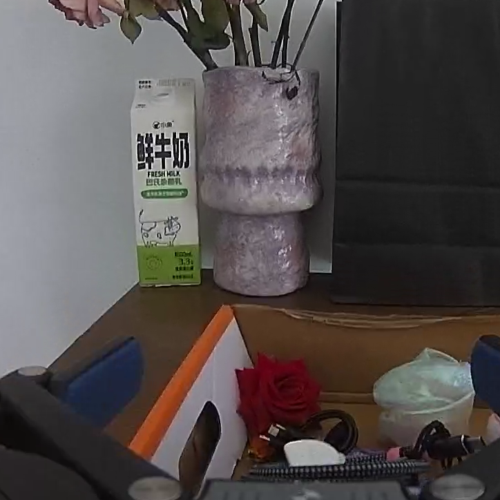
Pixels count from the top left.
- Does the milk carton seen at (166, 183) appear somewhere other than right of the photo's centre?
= yes
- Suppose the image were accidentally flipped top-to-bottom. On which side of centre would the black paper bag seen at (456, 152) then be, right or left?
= right
